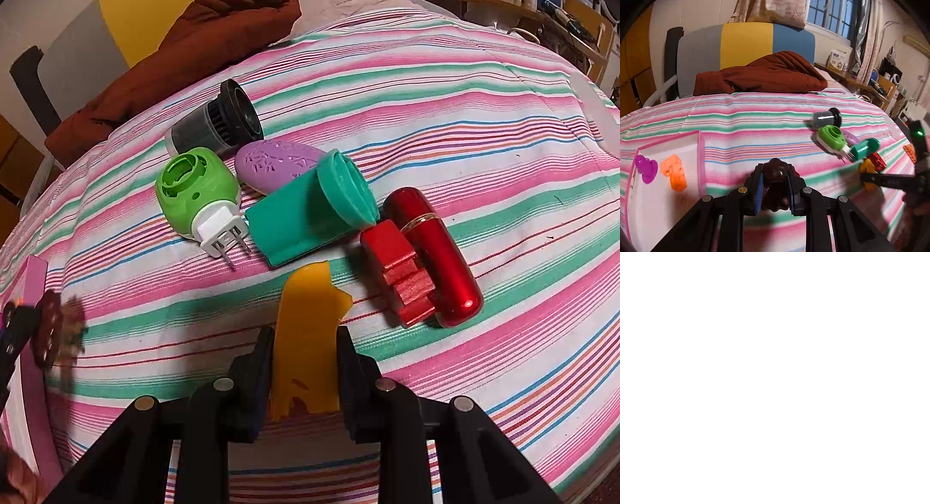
- Which is at less depth: the black-grey cylinder at x=217, y=121 or the red block at x=399, y=271?
Options: the red block | the black-grey cylinder
- the red block
- Which object has the greater depth, the teal cylinder at x=310, y=217 or point x=285, y=58?
Options: point x=285, y=58 | the teal cylinder at x=310, y=217
- point x=285, y=58
- How far from the camera would you say the red tube at x=433, y=252 is?
Options: 402 mm | 209 mm | 109 mm | 773 mm
- 109 mm
